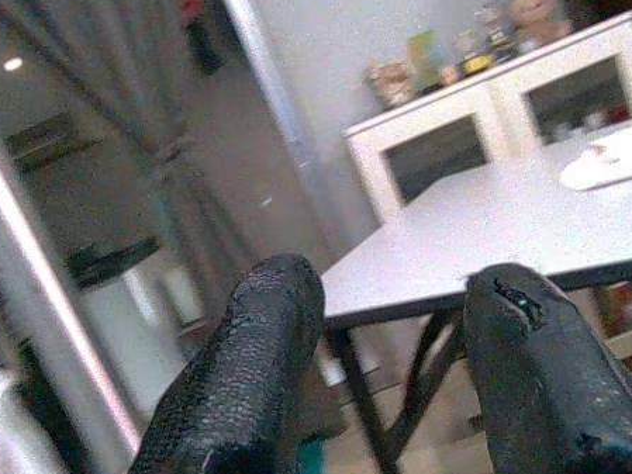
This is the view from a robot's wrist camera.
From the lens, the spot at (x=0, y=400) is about 65.9 centimetres away.
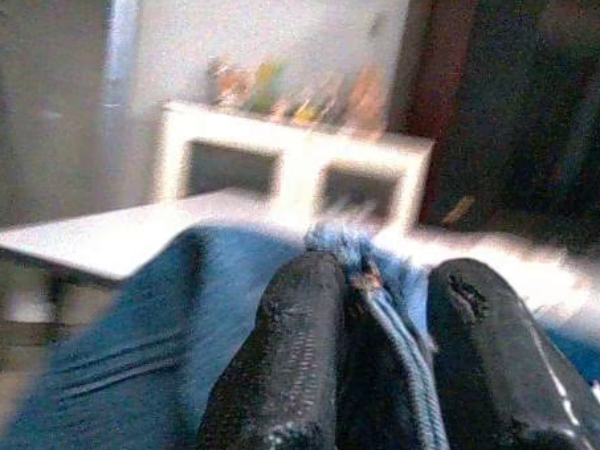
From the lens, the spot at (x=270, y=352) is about 6.6 centimetres away.
